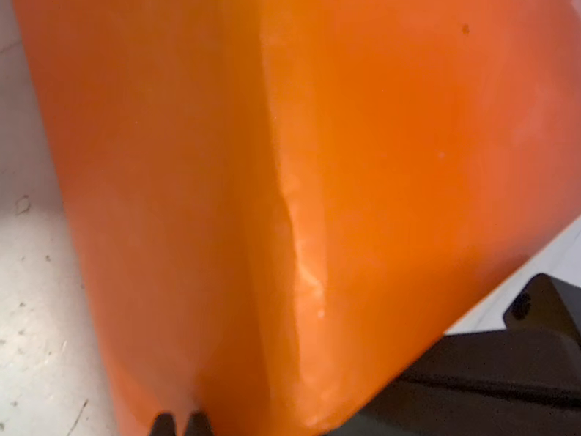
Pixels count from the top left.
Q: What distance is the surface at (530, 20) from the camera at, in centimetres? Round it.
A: Around 9 cm.
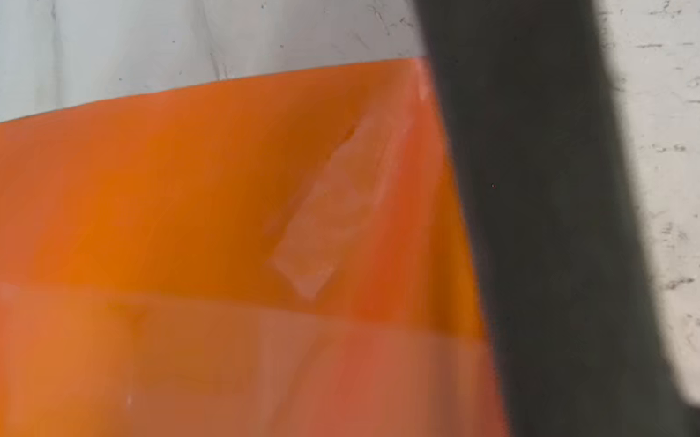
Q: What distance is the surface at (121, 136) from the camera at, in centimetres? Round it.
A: Around 15 cm.
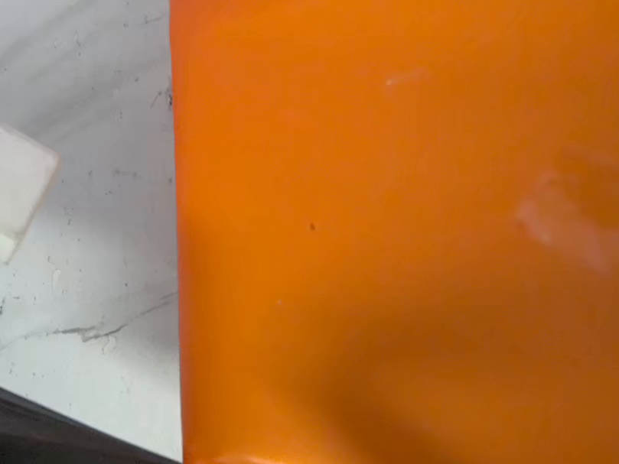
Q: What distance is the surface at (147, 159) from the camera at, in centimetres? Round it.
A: Around 26 cm.
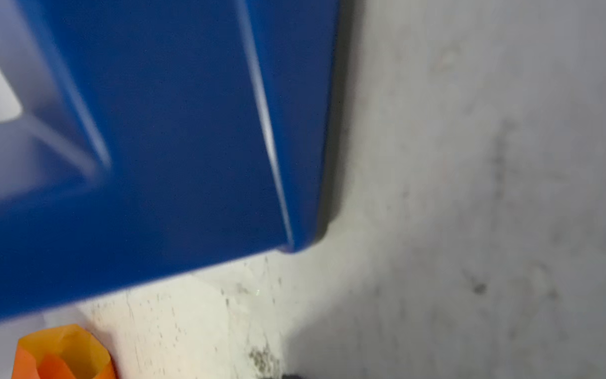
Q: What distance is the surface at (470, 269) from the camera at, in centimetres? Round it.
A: Around 6 cm.
